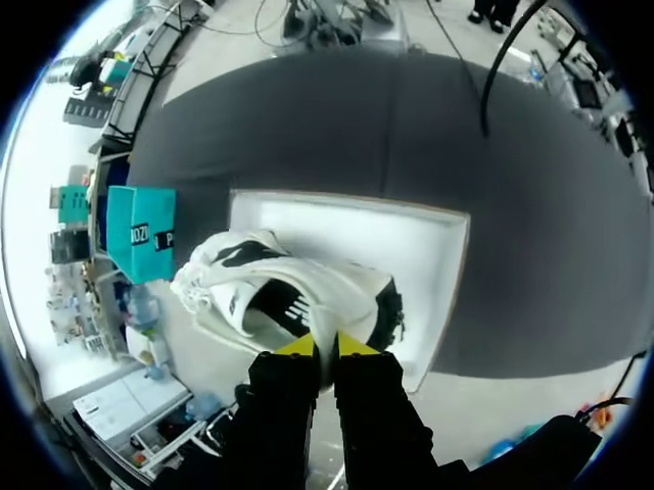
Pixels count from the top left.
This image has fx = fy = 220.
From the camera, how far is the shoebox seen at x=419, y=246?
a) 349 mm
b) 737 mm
a) 349 mm
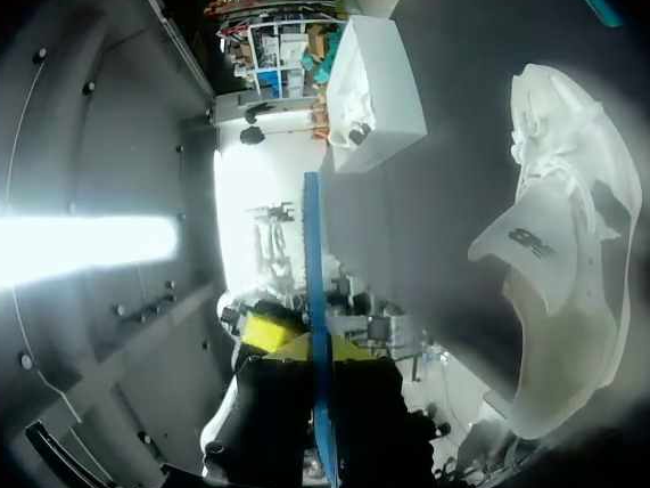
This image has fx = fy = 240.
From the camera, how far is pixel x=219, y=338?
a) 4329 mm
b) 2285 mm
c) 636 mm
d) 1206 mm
a) 4329 mm
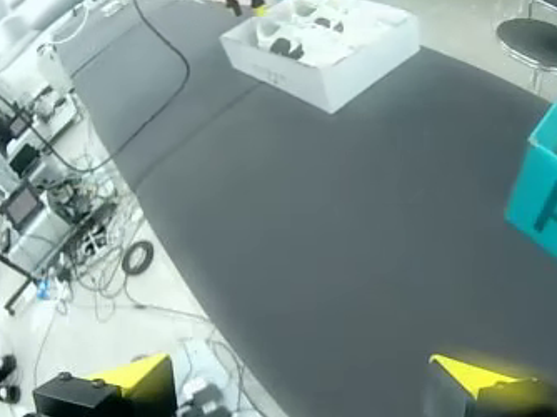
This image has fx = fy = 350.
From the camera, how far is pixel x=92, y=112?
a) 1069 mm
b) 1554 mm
a) 1069 mm
